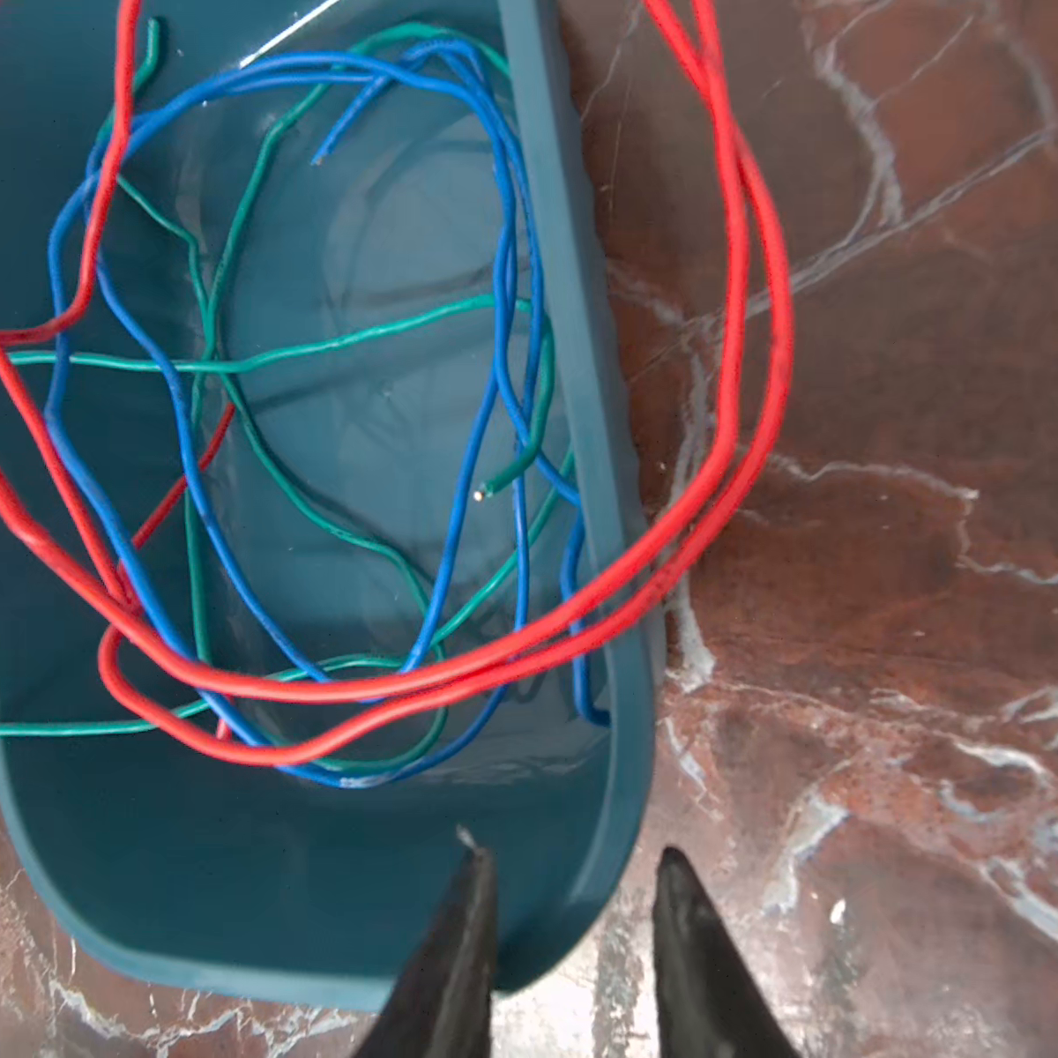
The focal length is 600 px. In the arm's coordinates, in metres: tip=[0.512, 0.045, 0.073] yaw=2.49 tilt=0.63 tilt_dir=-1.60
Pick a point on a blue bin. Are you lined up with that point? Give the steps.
Blue bin: pixel (228, 879)
Going straight down, the gripper lands at: (561, 873)
Offset right in the image ≈ -0.091 m
Offset up in the image ≈ -0.024 m
Image right, in the arm's axes = (cos(yaw), sin(yaw)) = (cos(2.49), sin(2.49)) = (-0.795, 0.606)
Image up, in the arm's axes = (-sin(yaw), cos(yaw)) = (-0.606, -0.795)
Move = offset right * image right + offset up * image up = -0.091 * (-0.795, 0.606) + (-0.024) * (-0.606, -0.795) = (0.087, -0.036) m
New position = tip + move = (0.512, 0.045) + (0.087, -0.036) = (0.599, 0.009) m
Distance to move = sqrt(0.087^2 + (-0.036)^2) = 0.094 m
Lined up (within 0.02 m)? 0.094 >= 0.02, so no
